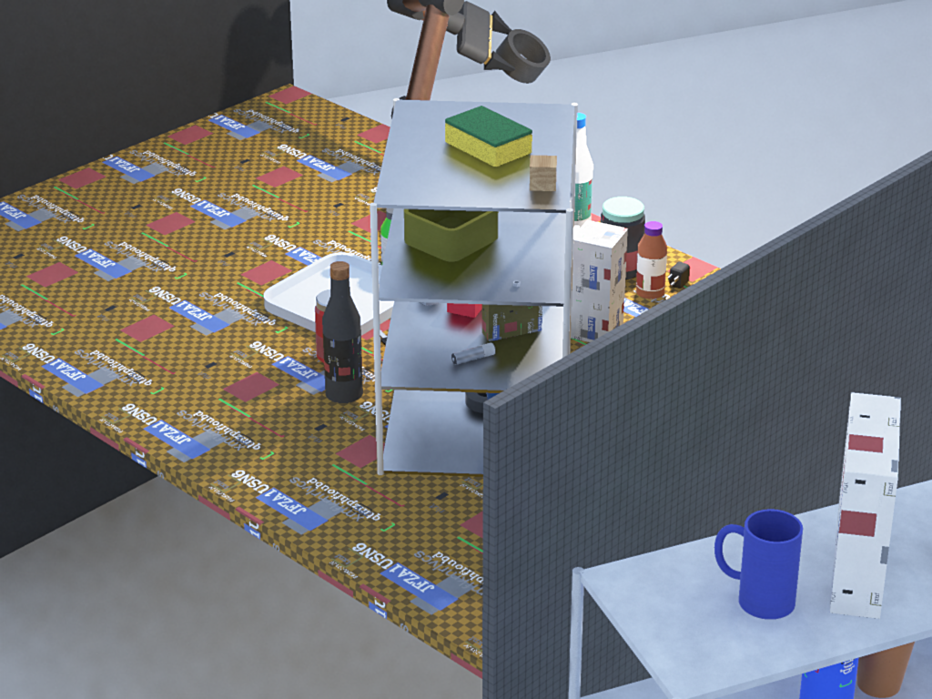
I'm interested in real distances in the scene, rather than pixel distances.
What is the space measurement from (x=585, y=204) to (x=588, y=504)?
1.082 metres

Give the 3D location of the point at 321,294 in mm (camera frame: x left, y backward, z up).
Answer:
(232, -3390, 88)

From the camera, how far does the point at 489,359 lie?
3143 mm

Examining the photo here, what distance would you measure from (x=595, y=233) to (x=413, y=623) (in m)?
0.835

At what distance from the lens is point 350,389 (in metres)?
3.314

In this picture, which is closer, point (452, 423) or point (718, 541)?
point (718, 541)

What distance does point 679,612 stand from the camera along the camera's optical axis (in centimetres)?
248.3

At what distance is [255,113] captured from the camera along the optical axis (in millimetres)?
4247

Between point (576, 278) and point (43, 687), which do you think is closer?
point (576, 278)

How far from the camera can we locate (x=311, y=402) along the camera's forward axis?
332.7 centimetres

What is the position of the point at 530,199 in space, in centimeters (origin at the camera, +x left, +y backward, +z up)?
(-8.9, -293.6, 20.8)

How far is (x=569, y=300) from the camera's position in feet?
9.778

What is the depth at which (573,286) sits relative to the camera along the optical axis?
3.441 metres

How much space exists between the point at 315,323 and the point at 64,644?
3.346ft

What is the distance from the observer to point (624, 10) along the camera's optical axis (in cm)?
641.2

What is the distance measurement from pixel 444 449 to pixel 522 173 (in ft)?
1.519

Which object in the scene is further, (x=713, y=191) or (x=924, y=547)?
(x=713, y=191)

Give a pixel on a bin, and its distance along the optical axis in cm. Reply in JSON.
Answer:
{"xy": [450, 231], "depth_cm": 306.6}
